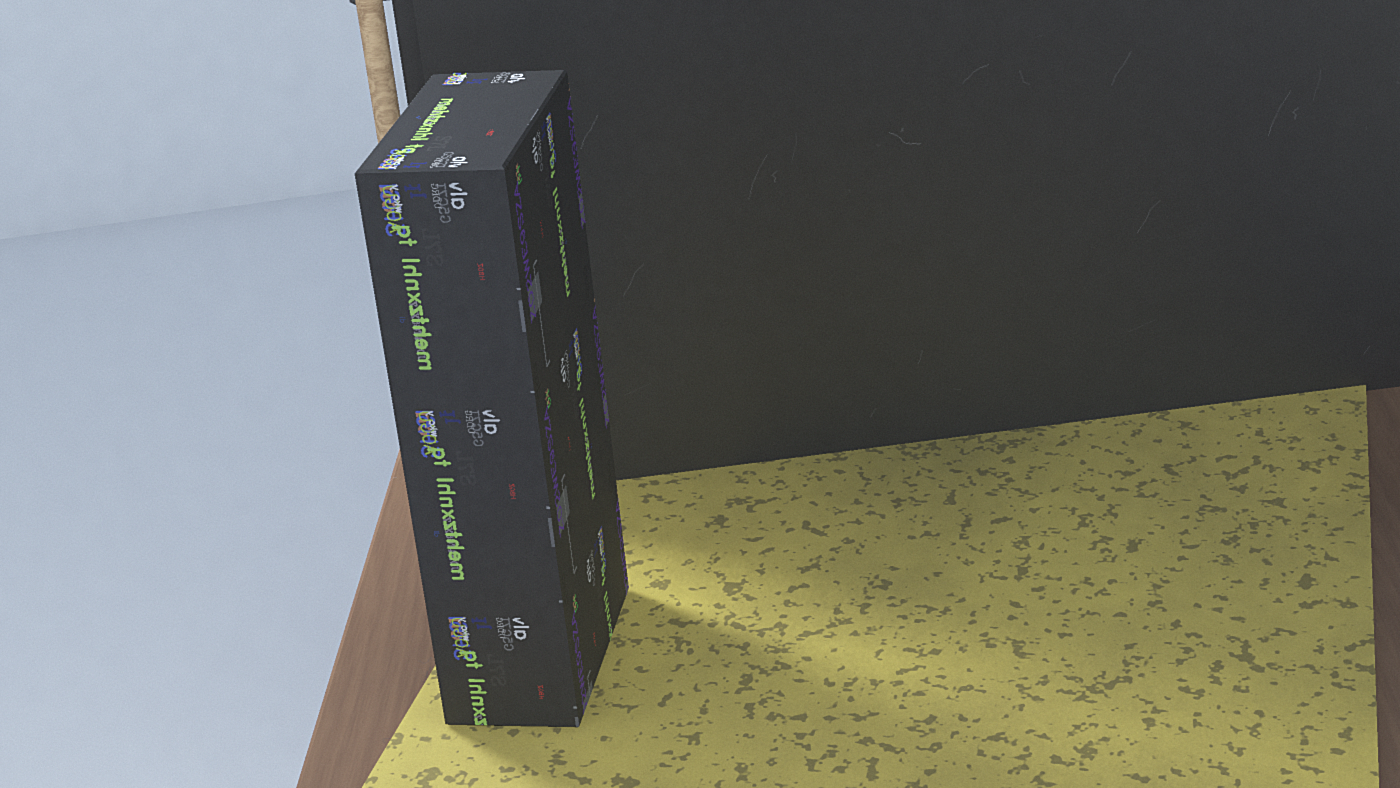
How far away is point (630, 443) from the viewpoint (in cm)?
83.4

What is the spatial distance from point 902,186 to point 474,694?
23.5 cm

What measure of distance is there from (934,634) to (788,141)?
17.7cm

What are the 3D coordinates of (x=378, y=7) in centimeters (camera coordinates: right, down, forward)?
(-33.0, -39.7, 239.5)

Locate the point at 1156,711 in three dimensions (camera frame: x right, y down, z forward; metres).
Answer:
(0.133, 0.093, 0.681)

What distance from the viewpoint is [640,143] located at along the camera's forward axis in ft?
2.58

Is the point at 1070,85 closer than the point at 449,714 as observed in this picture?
No

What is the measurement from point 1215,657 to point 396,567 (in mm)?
279

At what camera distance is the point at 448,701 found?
70.3 centimetres

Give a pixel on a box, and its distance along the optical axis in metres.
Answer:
[498,392], 0.652 metres

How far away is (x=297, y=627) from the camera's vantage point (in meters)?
2.60

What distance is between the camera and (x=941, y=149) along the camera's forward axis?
797 millimetres

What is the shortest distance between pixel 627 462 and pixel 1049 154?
0.18m

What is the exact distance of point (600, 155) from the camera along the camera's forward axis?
785 millimetres

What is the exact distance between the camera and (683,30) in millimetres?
770

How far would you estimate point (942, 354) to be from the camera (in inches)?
32.71

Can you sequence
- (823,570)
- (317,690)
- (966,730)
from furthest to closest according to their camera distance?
(317,690) > (823,570) > (966,730)

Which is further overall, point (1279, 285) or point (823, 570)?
point (1279, 285)
